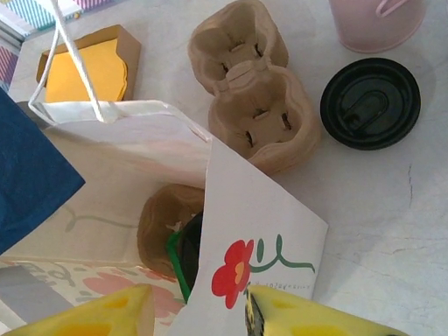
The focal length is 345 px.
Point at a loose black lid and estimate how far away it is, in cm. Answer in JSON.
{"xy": [370, 104], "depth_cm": 35.4}
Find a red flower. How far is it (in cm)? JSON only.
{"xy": [231, 274], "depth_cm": 18.6}
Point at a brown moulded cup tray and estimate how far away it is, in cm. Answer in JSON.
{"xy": [254, 93], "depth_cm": 38.0}
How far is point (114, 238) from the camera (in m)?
0.41
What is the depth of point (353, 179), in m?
0.37
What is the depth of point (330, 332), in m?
0.07
